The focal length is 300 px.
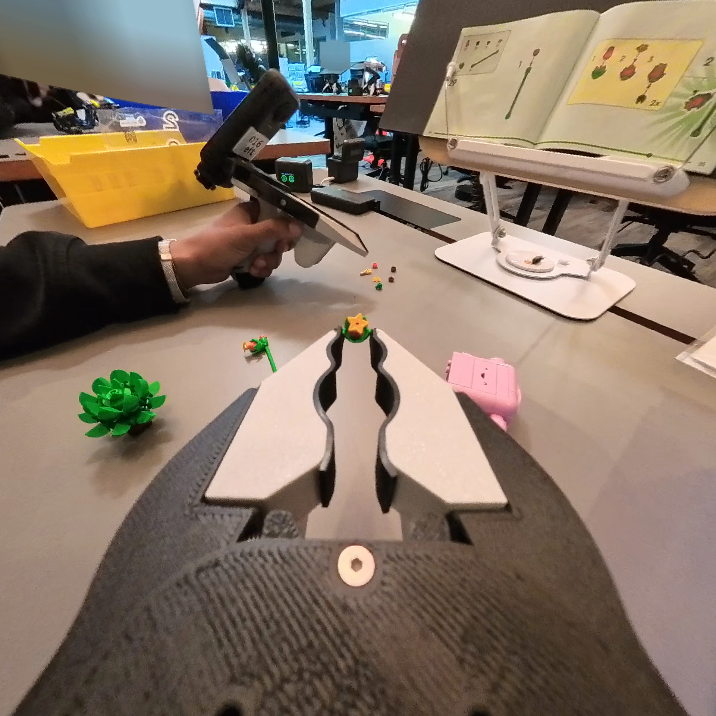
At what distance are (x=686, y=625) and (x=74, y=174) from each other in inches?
29.91

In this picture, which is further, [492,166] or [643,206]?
[643,206]

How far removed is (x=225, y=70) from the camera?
3559 mm

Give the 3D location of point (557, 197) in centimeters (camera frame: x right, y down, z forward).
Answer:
(111.0, -89.2, 166.9)

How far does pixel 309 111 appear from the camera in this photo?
2.71m

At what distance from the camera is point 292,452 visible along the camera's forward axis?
2.91 inches

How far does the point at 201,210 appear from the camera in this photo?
579 mm

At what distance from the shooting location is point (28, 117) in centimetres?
87.8

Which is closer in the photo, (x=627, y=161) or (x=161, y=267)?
(x=627, y=161)

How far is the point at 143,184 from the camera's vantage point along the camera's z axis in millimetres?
507

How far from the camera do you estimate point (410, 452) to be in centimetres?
7.4

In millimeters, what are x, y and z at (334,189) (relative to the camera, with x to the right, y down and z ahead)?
(-49, -352, 628)

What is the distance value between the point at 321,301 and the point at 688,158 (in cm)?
32.0

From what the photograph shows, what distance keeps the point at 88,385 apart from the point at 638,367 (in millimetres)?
480

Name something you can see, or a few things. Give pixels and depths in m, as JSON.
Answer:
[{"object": "reddish bud", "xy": [262, 349], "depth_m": 0.283}, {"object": "orange star stud", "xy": [358, 328], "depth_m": 0.145}, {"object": "leafy green brick plant", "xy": [119, 402], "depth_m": 0.193}]

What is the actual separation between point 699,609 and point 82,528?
323 mm

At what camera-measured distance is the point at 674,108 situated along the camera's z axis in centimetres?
22.8

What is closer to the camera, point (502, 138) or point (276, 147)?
point (502, 138)
